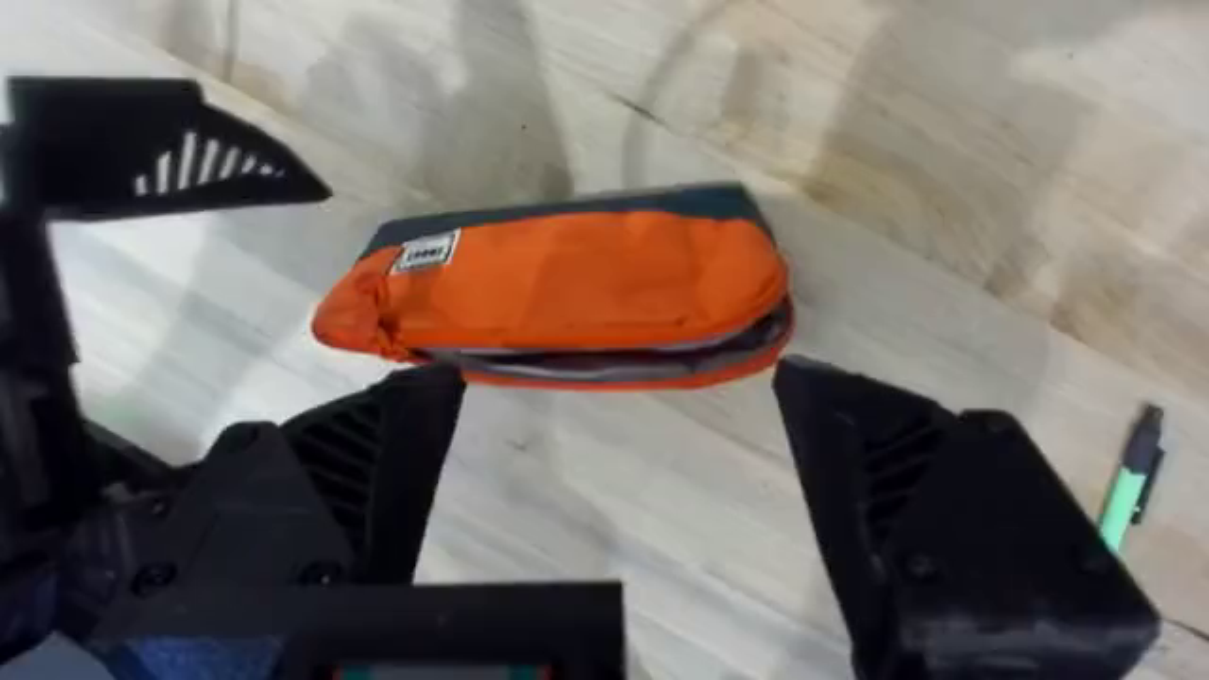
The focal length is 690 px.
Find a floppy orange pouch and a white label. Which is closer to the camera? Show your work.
Floppy orange pouch: at (614, 291), depth ≈ 27.5 cm
White label: at (425, 252), depth ≈ 33.0 cm
Comparison: 27.5 < 33.0
Answer: floppy orange pouch
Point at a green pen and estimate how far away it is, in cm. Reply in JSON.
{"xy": [1126, 501], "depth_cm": 33.6}
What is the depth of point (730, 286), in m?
0.273
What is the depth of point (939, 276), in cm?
32.5
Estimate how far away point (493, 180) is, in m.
0.360
